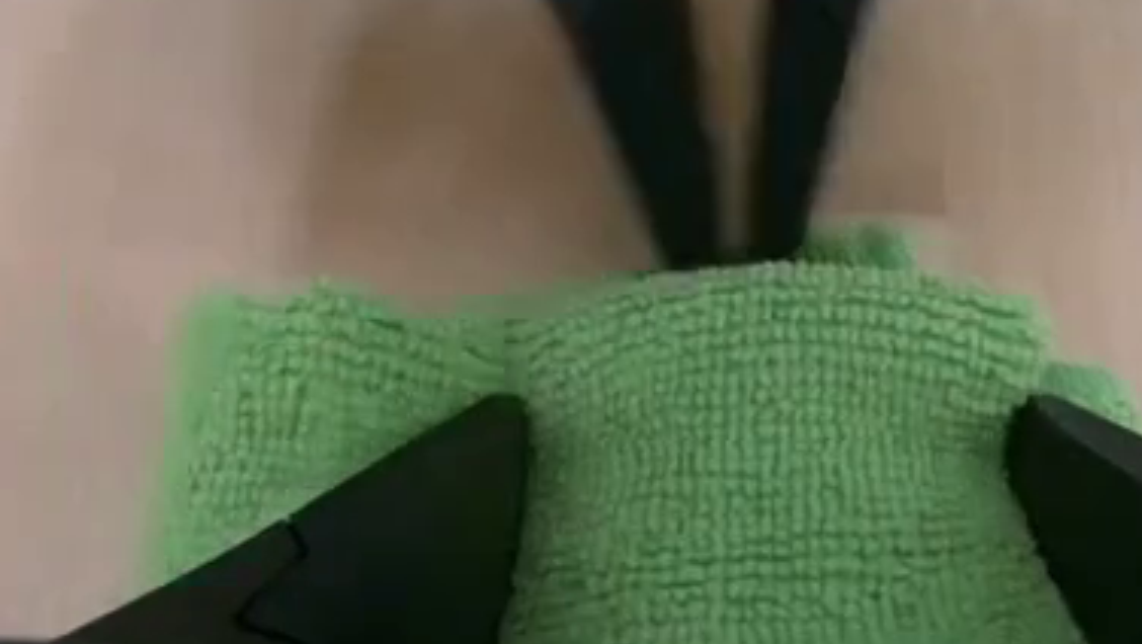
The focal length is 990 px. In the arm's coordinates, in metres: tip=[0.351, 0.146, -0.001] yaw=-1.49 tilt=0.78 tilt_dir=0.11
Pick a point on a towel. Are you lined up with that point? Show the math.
Towel: pixel (760, 505)
Going straight down, the gripper lands at: (792, 431)
Error right in the picture ~ -0.004 m
Error up in the picture ~ -0.009 m
Picture right, in the arm's axes = (cos(yaw), sin(yaw)) = (cos(-1.49), sin(-1.49)) = (0.081, -0.997)
Picture up, in the arm's axes = (-sin(yaw), cos(yaw)) = (0.997, 0.081)
Move = error right * picture right + error up * picture up = -0.004 * (0.081, -0.997) + (-0.009) * (0.997, 0.081) = (-0.009, 0.003) m
New position = tip + move = (0.351, 0.146) + (-0.009, 0.003) = (0.342, 0.149) m
Distance to move = sqrt((-0.009)**2 + 0.003**2) = 0.009 m
Lined up (within 0.02 m)? 0.009 < 0.02, so yes
